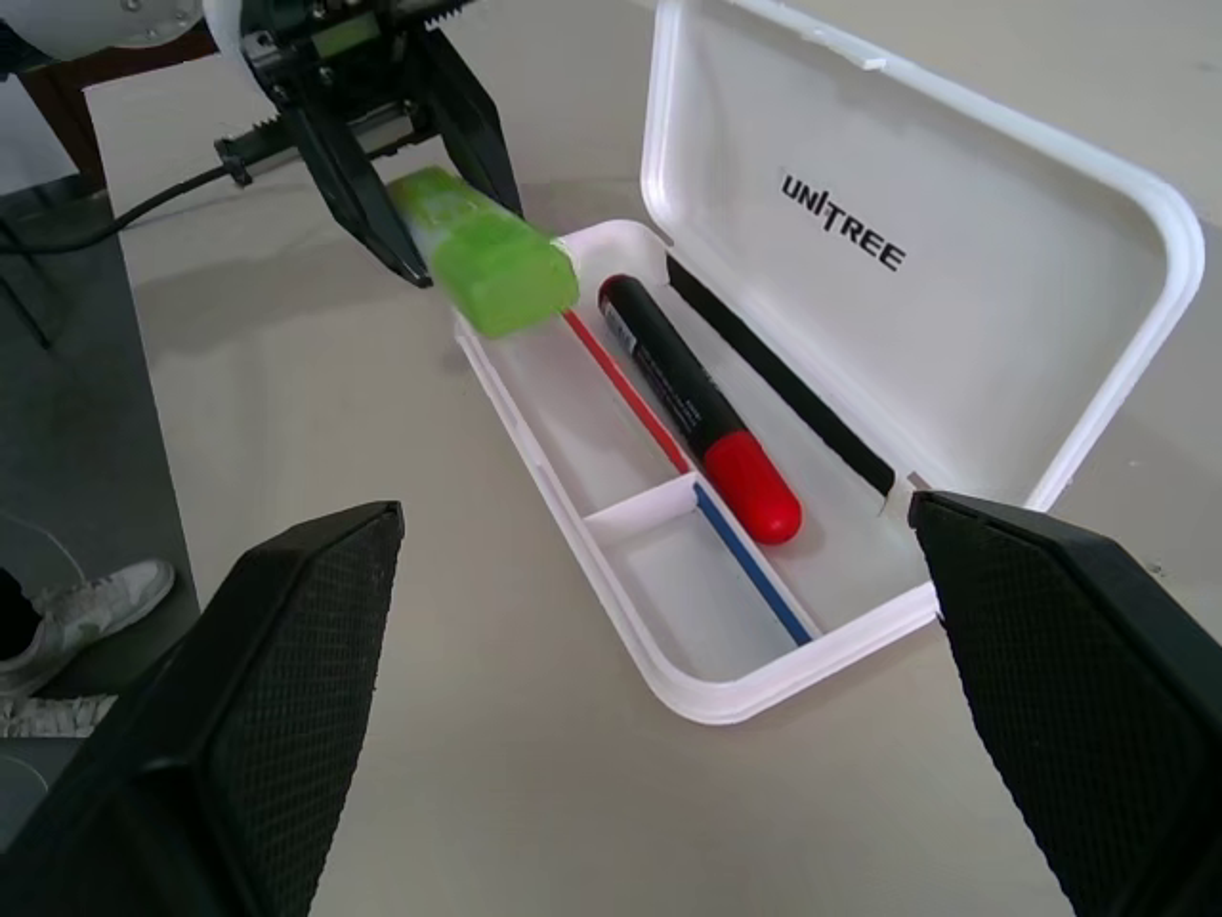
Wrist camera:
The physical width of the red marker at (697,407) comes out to 17 millimetres.
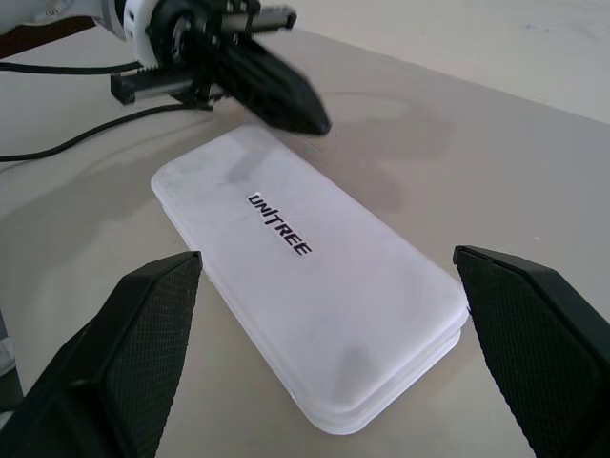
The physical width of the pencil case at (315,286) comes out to 92 millimetres.
